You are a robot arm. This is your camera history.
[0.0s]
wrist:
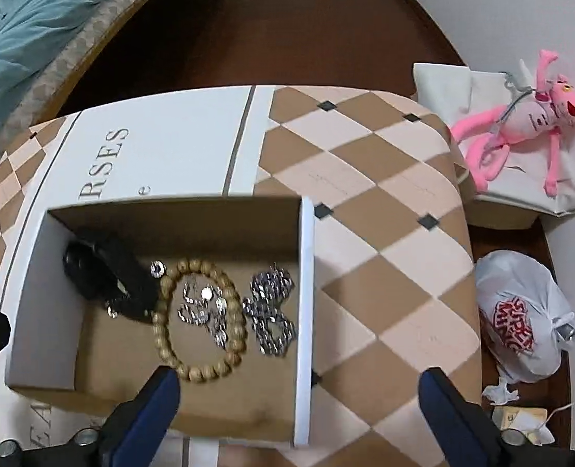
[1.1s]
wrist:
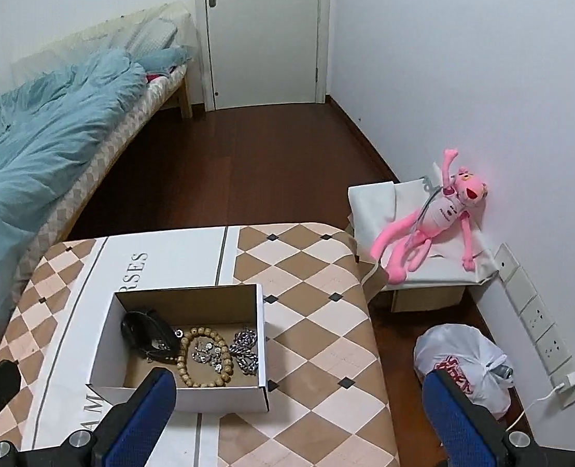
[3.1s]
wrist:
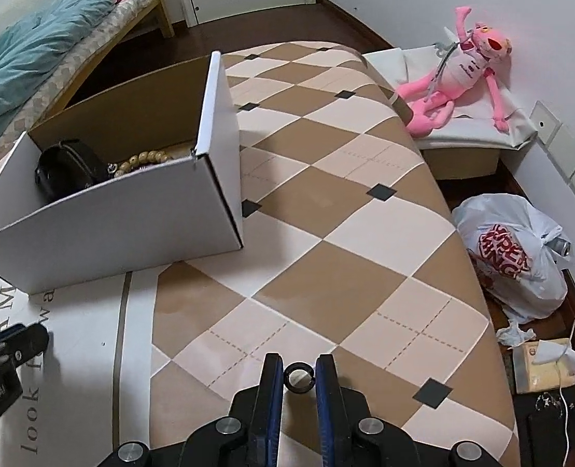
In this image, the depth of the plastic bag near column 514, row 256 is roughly 0.446 metres.
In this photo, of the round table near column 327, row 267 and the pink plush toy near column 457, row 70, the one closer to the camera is the round table.
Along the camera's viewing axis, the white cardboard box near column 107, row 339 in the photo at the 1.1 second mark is 0.298 metres out.
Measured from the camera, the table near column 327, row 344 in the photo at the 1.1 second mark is 0.359 metres away.
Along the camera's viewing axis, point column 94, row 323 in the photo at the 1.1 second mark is 0.382 metres out.
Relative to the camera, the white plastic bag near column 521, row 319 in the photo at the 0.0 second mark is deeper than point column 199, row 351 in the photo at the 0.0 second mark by 0.240 metres.
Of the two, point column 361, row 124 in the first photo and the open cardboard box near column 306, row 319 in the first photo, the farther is point column 361, row 124 in the first photo.
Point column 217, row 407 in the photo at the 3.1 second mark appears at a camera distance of 0.131 metres.
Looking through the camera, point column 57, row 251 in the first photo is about 0.183 metres away.
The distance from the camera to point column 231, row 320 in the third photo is 0.156 metres.
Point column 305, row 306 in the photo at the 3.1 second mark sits 0.156 metres from the camera.
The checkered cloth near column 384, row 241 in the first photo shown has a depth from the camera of 0.229 metres.
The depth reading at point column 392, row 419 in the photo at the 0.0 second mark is 0.172 metres.
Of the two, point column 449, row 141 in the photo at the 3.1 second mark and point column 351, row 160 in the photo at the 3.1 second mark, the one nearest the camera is point column 351, row 160 in the photo at the 3.1 second mark.
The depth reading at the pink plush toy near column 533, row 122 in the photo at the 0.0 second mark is 0.521 metres.
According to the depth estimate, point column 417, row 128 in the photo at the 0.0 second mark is 0.282 metres from the camera.
